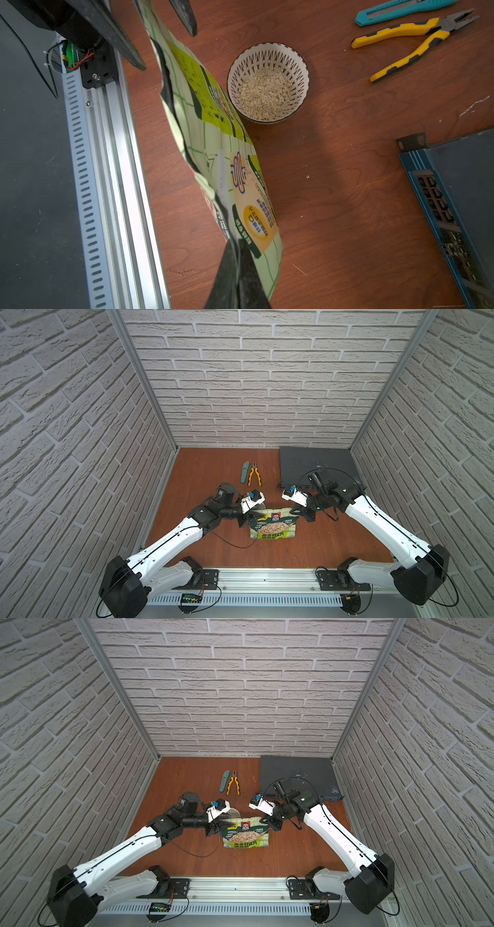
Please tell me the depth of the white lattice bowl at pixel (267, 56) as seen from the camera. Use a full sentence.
The white lattice bowl at pixel (267, 56) lies at roughly 0.268 m from the camera.

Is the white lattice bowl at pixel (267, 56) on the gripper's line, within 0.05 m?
No.

